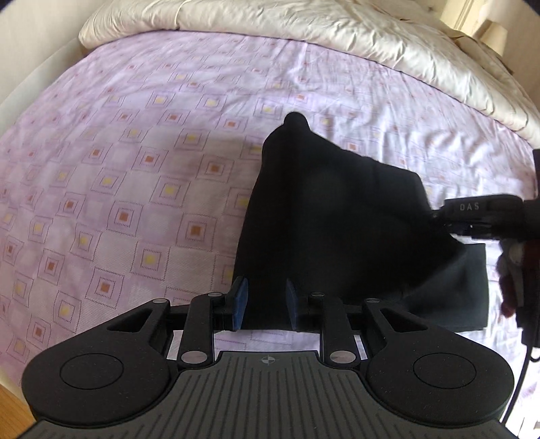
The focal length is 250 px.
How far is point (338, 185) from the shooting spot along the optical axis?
0.263 meters

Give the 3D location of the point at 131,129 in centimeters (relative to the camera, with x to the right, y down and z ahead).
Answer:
(-19.7, -13.7, 30.3)

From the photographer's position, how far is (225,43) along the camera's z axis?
46.5 centimetres

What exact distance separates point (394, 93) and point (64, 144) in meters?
0.636

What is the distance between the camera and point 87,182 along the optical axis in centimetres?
25.7

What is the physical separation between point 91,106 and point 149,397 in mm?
470

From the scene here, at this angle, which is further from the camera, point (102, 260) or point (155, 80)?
point (155, 80)

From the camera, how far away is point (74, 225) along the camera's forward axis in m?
0.232

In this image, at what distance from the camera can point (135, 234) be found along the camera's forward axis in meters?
0.242

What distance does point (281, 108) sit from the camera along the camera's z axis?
1.144ft

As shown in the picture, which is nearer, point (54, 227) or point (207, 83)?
point (54, 227)

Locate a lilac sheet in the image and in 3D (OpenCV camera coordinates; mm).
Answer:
(134,168), at (-166, -70, 276)

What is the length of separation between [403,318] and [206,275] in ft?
0.632

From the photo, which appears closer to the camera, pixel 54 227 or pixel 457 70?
pixel 54 227

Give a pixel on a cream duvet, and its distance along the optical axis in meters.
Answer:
(303, 36), 0.476 meters

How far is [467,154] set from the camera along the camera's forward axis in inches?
15.56

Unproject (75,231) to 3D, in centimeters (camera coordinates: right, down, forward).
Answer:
(-22.5, 0.7, 23.0)

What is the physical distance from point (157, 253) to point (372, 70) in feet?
1.960

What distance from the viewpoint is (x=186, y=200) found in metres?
0.266
